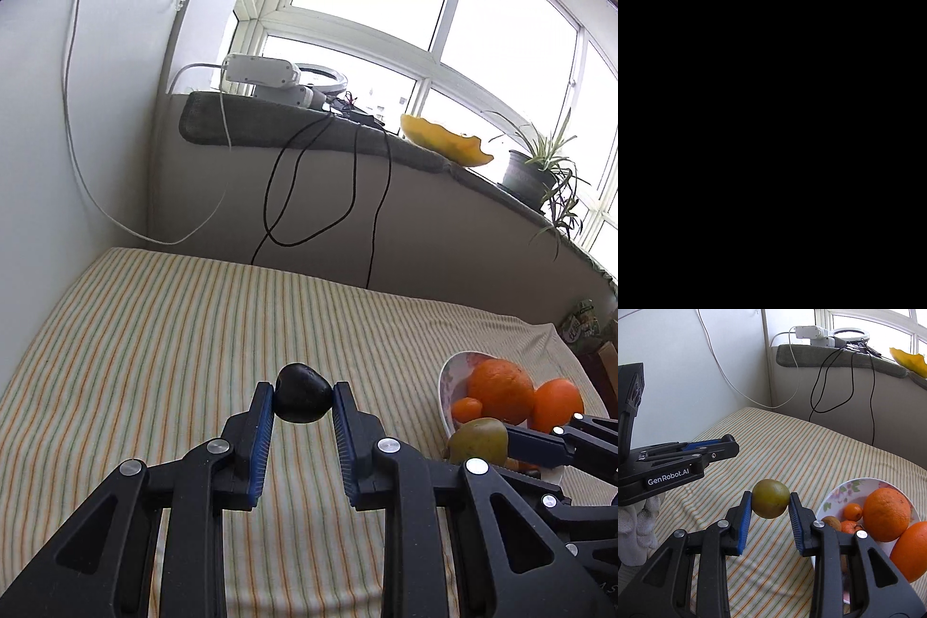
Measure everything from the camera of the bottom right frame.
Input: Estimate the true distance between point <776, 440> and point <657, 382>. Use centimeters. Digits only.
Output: 30.4
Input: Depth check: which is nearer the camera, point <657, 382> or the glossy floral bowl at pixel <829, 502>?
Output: glossy floral bowl at pixel <829, 502>
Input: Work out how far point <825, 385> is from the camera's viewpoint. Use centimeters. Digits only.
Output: 37.1
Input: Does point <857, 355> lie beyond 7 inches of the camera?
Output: yep
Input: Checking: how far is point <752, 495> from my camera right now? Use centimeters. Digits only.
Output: 11.4
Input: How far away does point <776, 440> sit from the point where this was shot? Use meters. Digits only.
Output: 0.311
